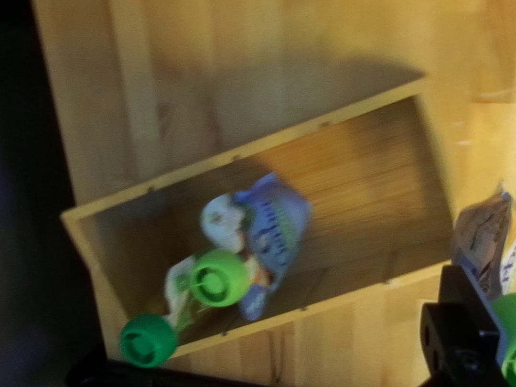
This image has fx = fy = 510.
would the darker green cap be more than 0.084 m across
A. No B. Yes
A.

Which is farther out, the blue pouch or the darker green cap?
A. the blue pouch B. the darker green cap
A.

